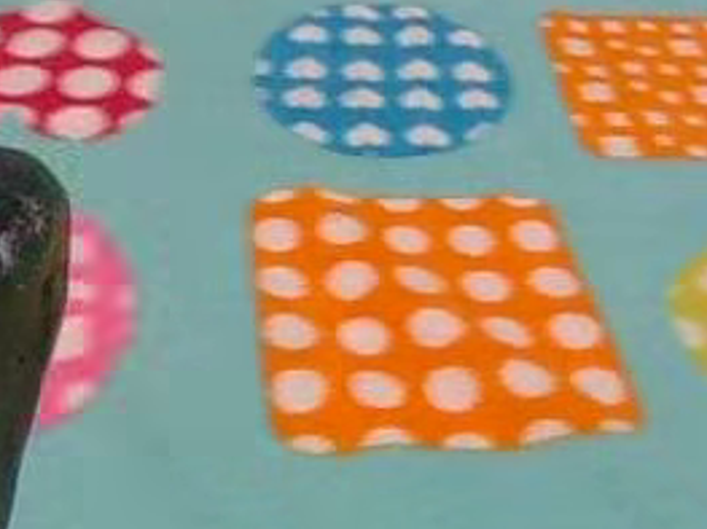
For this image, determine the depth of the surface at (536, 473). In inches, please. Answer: 14.9in
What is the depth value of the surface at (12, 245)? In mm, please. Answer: 86mm
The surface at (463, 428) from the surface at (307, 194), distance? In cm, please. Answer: 13.7cm
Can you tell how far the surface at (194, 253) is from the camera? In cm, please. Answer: 44.5cm
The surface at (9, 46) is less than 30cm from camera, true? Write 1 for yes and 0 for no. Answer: 0
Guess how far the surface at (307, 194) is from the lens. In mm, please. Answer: 478mm
